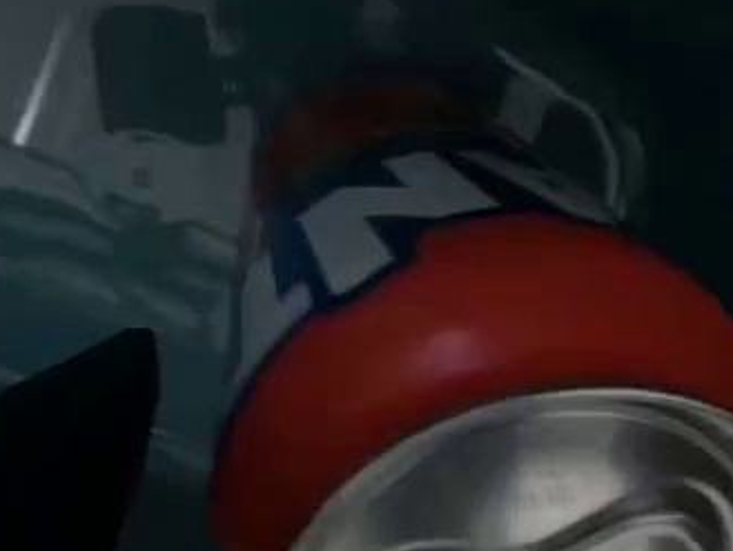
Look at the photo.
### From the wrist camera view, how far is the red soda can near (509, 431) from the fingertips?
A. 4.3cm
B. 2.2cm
A

